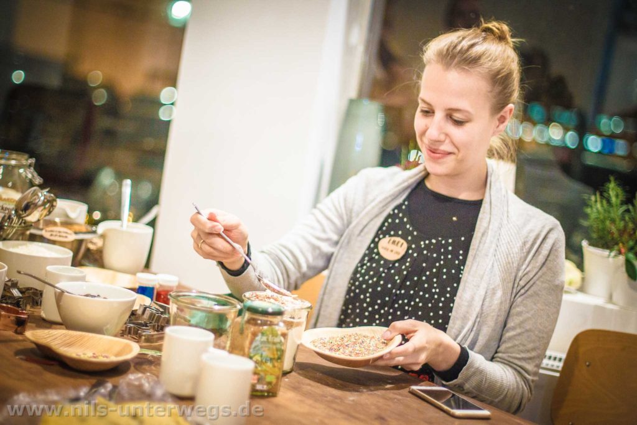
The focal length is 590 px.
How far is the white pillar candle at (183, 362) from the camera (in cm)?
96.1
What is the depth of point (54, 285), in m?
1.154
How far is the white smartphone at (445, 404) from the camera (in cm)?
122.5
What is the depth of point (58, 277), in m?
1.271
